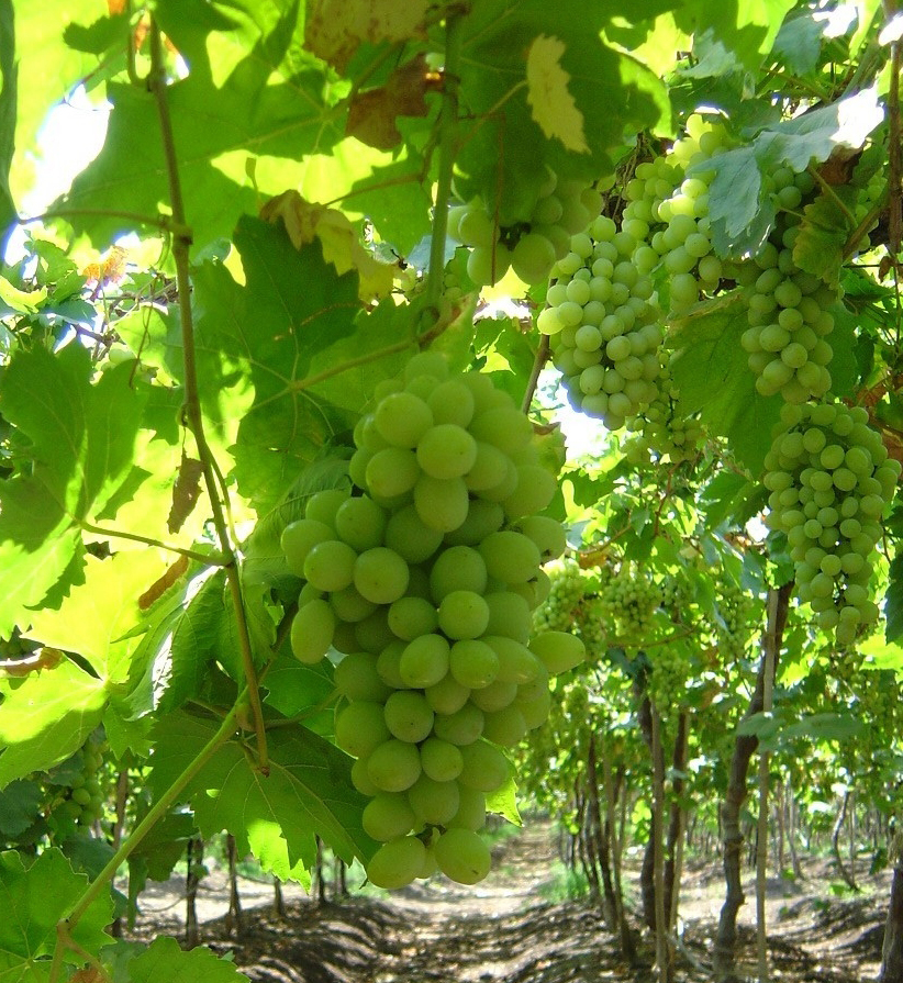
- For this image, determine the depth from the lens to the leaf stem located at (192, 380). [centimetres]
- 62.2 cm from the camera.
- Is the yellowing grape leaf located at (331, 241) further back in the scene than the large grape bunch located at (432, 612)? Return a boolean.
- True
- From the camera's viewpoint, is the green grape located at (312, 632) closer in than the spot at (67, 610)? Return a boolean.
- True
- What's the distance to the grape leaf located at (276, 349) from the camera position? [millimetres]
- About 676 mm from the camera.
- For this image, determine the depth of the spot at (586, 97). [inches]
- 25.6 in or so.
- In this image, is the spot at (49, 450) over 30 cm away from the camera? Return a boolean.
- True
